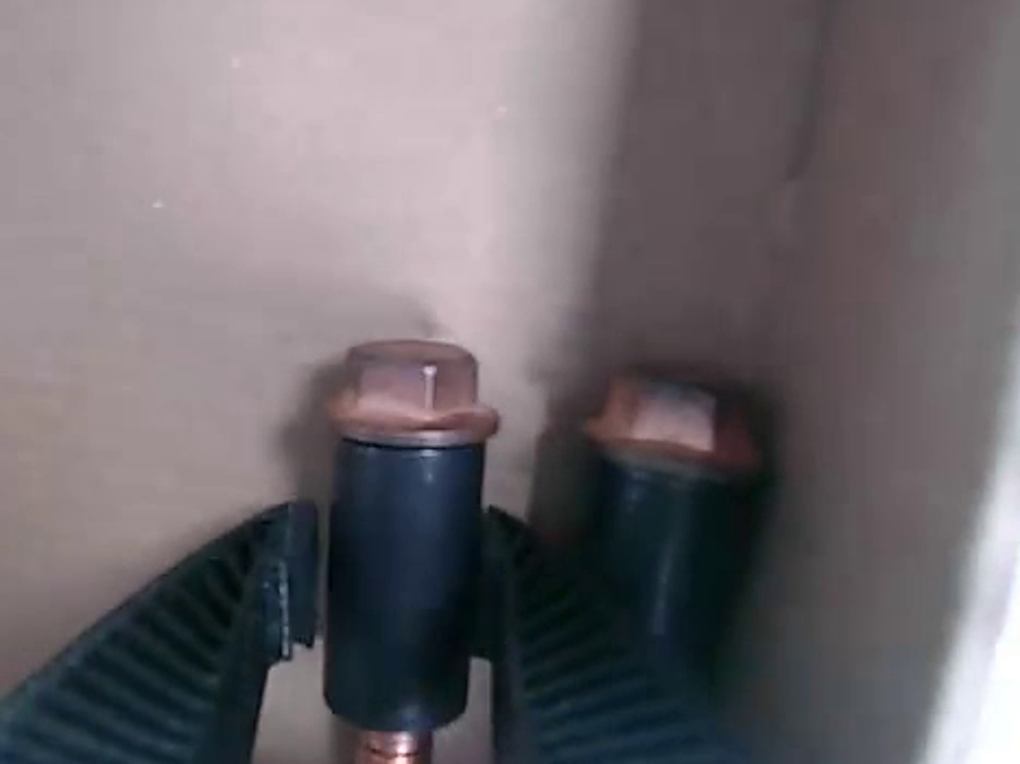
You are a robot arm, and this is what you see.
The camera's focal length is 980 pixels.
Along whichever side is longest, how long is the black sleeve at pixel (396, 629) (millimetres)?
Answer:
Around 35 mm.
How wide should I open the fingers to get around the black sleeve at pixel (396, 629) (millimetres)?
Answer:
Around 19 mm.
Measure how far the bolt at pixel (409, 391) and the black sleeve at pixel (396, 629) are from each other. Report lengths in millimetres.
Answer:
Around 29 mm.
